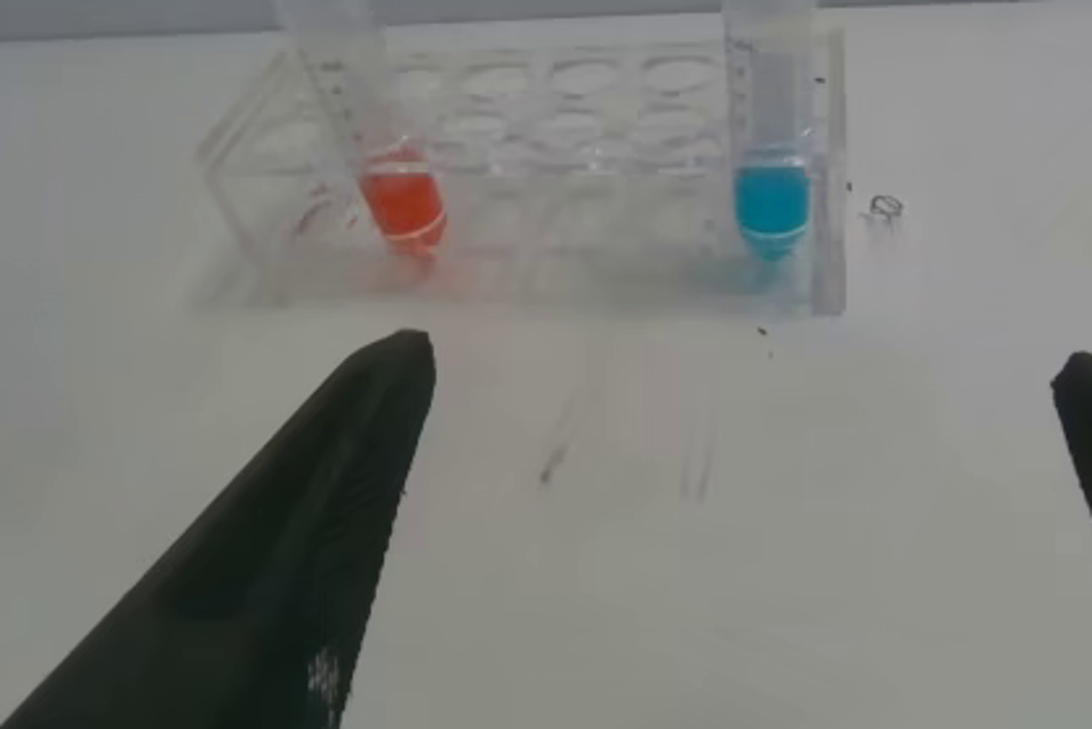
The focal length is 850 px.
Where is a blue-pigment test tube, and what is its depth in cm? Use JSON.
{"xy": [769, 9], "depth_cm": 25.5}
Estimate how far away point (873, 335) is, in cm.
32.1
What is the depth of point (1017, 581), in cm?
25.0
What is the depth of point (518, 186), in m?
0.401
